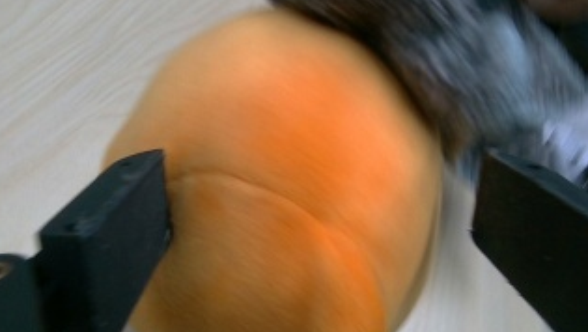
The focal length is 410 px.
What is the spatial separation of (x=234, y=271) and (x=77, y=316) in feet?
0.141

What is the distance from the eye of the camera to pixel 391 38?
116 mm

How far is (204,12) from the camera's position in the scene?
0.318 m

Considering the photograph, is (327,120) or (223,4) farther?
(223,4)

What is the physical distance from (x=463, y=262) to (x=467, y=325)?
0.108 feet

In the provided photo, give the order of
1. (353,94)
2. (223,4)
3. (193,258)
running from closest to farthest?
(193,258) → (353,94) → (223,4)

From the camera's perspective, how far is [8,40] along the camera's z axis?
254mm

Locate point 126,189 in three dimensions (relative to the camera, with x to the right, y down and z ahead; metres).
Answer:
(-0.030, 0.004, 0.071)

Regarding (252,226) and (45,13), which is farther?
(45,13)

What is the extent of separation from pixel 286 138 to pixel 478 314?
14.8 cm

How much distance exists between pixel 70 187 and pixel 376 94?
0.520 ft

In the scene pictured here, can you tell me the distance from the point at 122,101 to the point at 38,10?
0.118m

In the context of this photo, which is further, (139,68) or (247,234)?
(139,68)

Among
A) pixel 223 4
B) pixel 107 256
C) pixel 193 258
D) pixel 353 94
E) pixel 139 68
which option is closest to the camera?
pixel 107 256

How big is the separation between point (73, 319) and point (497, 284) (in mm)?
201

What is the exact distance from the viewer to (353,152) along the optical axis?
0.106 metres

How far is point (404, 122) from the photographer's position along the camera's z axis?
0.383ft

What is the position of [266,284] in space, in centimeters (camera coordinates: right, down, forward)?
(-0.7, 2.8, 9.7)

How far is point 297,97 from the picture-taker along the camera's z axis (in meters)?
0.106

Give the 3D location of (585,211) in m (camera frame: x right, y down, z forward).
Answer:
(0.052, 0.008, 0.073)

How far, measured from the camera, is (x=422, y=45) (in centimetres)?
11.3

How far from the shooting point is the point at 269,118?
103mm

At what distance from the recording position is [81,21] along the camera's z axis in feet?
0.921
